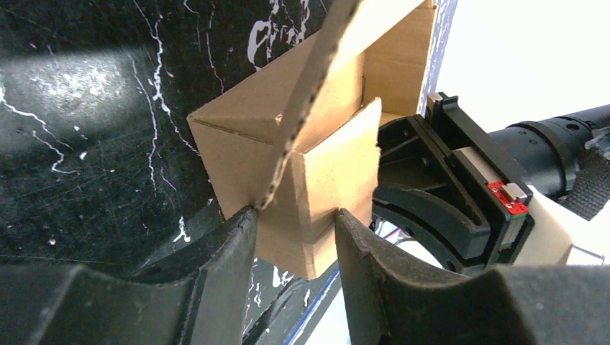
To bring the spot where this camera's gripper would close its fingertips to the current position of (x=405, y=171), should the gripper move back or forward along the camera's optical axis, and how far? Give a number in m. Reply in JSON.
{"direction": "forward", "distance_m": 0.045}

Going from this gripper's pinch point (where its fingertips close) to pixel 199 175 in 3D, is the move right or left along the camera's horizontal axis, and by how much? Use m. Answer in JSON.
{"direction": "left", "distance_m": 0.044}

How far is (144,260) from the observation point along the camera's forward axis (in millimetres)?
133

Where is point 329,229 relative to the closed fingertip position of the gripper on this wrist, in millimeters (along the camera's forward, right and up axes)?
(0, 17, -8)

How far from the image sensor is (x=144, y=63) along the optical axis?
0.11 metres

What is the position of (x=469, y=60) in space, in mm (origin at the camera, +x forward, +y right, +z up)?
(589, 325, 221)

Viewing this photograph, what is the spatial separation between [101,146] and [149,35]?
1.60 inches

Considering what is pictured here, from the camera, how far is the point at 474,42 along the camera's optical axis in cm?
56.7

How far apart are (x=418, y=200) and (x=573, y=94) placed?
0.57 metres

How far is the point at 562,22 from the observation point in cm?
49.7

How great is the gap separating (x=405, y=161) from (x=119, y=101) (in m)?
0.16

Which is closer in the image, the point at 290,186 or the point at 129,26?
the point at 129,26

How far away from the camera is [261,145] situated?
118 millimetres

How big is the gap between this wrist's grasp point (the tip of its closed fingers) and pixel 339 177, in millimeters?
28

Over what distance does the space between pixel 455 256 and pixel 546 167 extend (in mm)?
69

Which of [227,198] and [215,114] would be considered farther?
[227,198]

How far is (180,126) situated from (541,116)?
0.68m

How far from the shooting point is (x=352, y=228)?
0.358ft

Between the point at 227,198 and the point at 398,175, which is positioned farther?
the point at 398,175

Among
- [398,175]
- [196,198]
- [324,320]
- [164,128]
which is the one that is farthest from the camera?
[324,320]

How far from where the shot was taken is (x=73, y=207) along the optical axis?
10.1cm

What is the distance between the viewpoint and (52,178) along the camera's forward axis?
9.3 cm

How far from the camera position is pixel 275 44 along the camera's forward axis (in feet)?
0.53

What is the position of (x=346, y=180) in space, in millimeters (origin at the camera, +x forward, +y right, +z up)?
(144, 22, -2)

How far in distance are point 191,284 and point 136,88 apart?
8.0 cm

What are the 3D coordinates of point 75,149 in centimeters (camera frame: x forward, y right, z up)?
(9.6, -7.0, 0.8)

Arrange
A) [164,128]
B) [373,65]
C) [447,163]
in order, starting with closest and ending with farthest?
[164,128]
[447,163]
[373,65]
